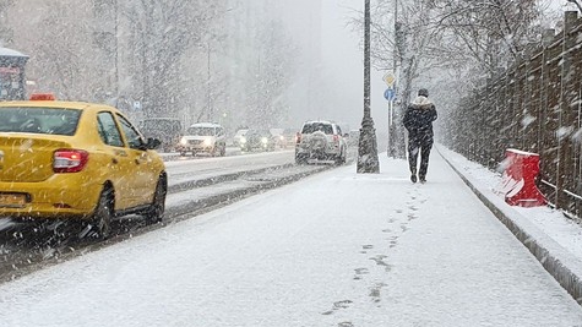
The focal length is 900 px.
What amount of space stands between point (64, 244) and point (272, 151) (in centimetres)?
4917

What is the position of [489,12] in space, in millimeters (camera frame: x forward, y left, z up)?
(21537, -4694, 3562)

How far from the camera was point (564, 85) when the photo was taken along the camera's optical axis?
34.9 feet

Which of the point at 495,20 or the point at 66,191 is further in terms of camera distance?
the point at 495,20

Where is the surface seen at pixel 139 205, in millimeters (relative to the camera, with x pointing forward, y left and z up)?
(10597, 1786, -490)

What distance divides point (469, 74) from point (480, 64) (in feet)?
31.5

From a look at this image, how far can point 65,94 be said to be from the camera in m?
57.8

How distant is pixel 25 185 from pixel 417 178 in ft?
36.9

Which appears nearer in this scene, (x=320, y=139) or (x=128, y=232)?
(x=128, y=232)

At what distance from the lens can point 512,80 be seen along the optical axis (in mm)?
16823

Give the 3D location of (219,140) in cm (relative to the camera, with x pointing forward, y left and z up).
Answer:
(4263, 335, 109)

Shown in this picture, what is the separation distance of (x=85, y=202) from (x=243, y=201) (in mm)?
5291

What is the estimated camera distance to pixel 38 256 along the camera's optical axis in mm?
8013

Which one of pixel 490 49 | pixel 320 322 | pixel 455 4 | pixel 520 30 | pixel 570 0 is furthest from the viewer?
pixel 490 49

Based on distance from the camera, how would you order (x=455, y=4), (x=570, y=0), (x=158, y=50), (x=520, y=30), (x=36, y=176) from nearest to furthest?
(x=36, y=176) → (x=570, y=0) → (x=455, y=4) → (x=520, y=30) → (x=158, y=50)

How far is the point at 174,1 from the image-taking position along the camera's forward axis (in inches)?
2119

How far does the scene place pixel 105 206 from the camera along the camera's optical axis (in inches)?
371

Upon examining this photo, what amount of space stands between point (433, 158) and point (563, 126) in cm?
2648

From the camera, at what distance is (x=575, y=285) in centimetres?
605

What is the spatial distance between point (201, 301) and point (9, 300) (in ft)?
4.12

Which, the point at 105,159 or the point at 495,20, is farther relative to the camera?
the point at 495,20

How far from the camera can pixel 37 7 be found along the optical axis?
6591 cm

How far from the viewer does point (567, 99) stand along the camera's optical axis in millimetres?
10439
